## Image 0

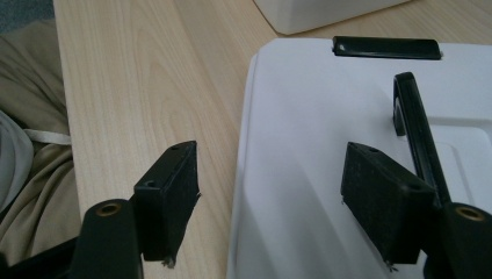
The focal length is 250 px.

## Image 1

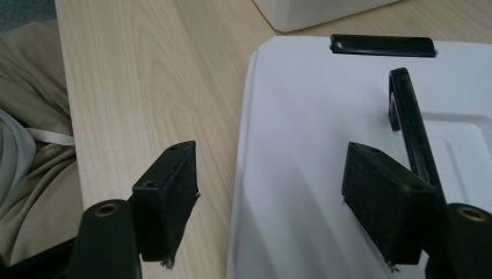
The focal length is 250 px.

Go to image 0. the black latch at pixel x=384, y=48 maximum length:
68 millimetres
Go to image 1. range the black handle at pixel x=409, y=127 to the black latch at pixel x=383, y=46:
97 millimetres
